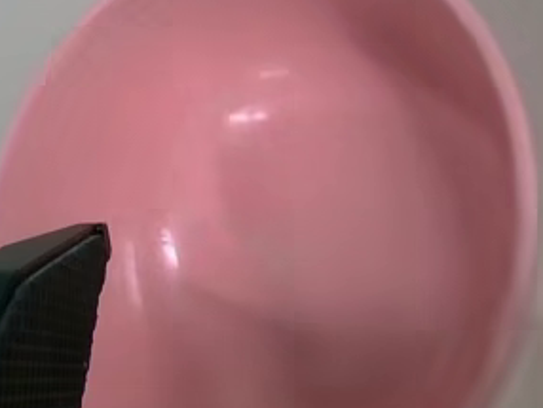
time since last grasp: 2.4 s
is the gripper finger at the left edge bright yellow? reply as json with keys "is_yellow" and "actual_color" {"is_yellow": false, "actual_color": "black"}
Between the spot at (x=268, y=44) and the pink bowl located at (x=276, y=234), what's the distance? 0.053 meters.
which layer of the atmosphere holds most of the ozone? the stratosphere
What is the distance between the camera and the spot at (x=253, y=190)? 0.213 meters.
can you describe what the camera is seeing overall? it's a close, slightly blurry view into a smooth, shiny pink bowl that fills most of the frame and looks empty. a dark, ridged gripper finger pokes in from the lower left, and a plain pale grey surface shows around the rim.
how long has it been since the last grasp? 2.4 s
